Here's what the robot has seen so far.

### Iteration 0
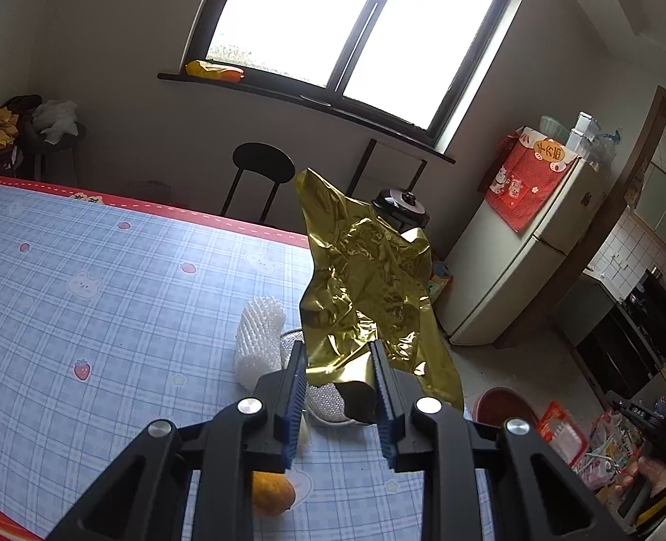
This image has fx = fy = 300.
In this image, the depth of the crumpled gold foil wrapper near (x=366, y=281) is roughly 14 cm.
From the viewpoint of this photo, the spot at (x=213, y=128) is 112 cm away.

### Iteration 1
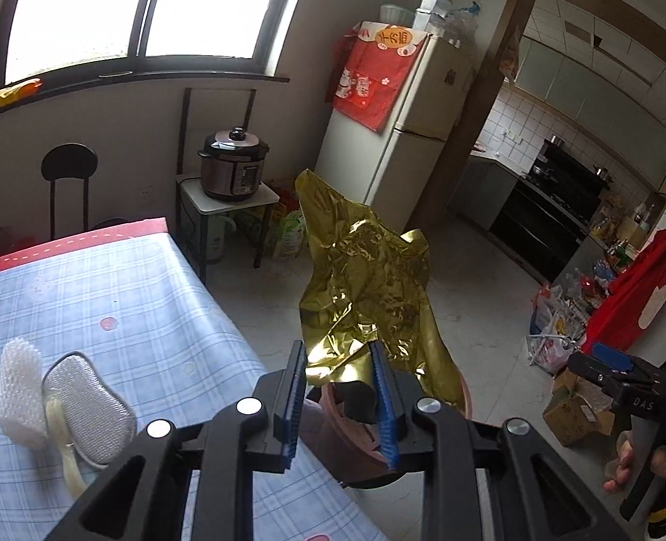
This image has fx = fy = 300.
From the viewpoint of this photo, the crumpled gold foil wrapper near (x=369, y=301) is 14 cm away.
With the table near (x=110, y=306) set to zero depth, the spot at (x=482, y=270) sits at 198 cm.
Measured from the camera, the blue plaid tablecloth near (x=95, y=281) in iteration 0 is 35 cm away.
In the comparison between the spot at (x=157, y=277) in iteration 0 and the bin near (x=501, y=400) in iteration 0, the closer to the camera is the spot at (x=157, y=277) in iteration 0.
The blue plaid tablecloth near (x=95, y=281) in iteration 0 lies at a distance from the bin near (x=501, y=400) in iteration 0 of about 83 cm.
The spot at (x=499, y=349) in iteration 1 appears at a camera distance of 162 cm.
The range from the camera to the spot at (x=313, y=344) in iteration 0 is 12 cm.
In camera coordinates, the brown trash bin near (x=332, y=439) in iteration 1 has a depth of 37 cm.
